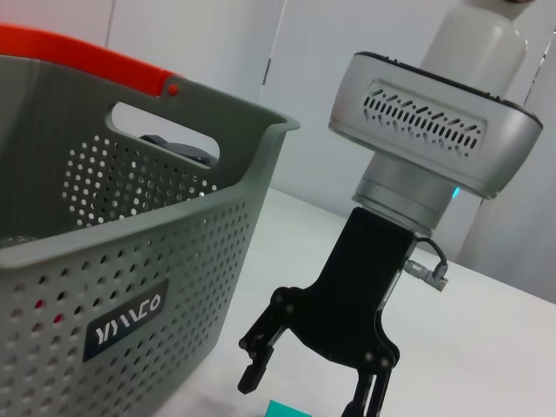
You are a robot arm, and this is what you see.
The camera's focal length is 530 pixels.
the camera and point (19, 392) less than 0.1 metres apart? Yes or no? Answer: No
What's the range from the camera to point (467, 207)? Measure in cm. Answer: Approximately 85.3 centimetres.
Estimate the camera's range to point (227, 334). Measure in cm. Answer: Around 45.4 centimetres.
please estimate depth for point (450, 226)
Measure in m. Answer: It's 0.868 metres away.
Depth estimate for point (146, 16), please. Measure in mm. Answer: Point (146, 16) sits about 584 millimetres away.
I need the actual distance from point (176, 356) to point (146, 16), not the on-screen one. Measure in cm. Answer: Best guess: 40.4 centimetres.
